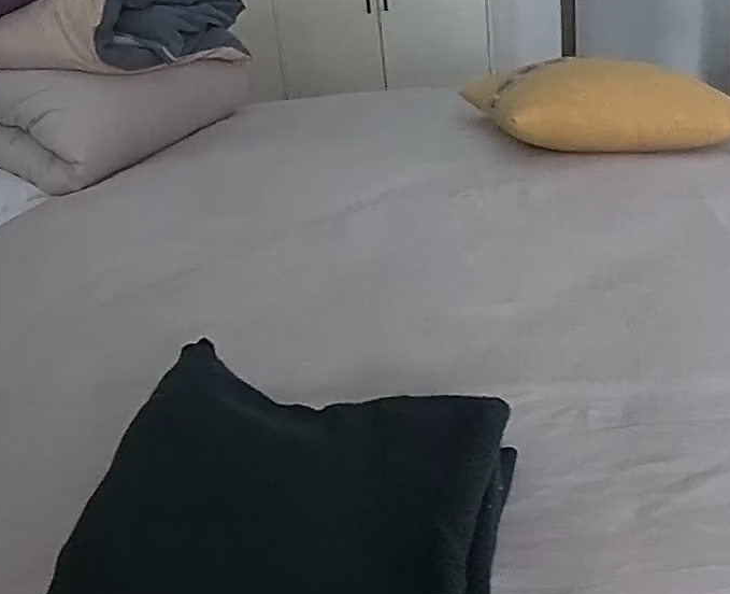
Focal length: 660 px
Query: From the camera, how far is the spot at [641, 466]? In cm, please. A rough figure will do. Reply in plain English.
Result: The camera is 38cm from the spot at [641, 466].
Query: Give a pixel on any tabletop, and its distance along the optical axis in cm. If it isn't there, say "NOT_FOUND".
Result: NOT_FOUND
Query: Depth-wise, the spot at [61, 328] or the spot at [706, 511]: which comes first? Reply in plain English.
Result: Closer: the spot at [706, 511]
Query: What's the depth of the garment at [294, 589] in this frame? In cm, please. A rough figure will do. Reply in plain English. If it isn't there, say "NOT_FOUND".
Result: Looks like 30cm.
